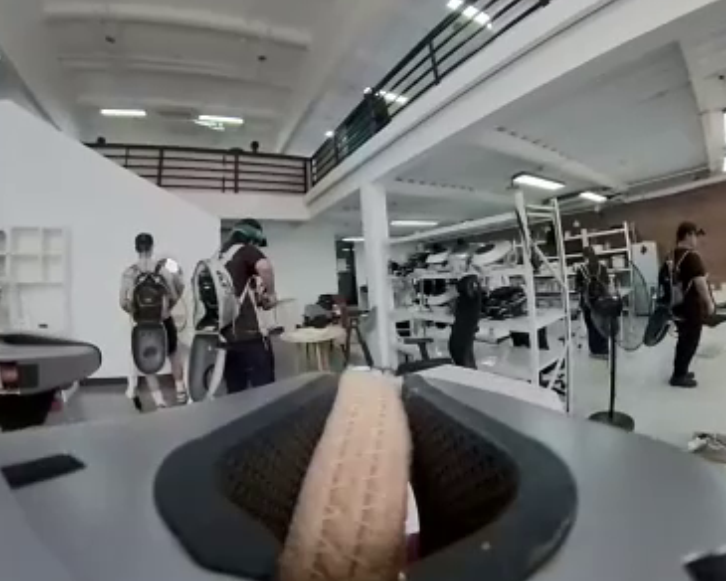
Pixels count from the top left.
Give the depth of the point at 444,269 relative to the camera.
(A) 616 cm
(B) 1343 cm
(C) 130 cm
(D) 283 cm
Answer:
(D) 283 cm
Give the depth of the point at 321,130 relative to the camera.
(A) 1574 cm
(B) 2979 cm
(C) 5639 cm
(D) 831 cm
Answer:
(D) 831 cm
Give the depth of the point at 468,98 relative to the camera.
(A) 198 cm
(B) 346 cm
(C) 114 cm
Answer:
(A) 198 cm
Give the depth of the point at 96,219 relative to the camera.
(A) 62 cm
(B) 286 cm
(C) 133 cm
(D) 29 cm
Answer:
(B) 286 cm
Give the depth of the point at 484,84 relative to the camera.
(A) 73 cm
(B) 288 cm
(C) 116 cm
(D) 182 cm
Answer:
(D) 182 cm
Give the depth of the point at 462,287 relative to the camera.
(A) 212 cm
(B) 392 cm
(C) 725 cm
(D) 115 cm
Answer:
(A) 212 cm
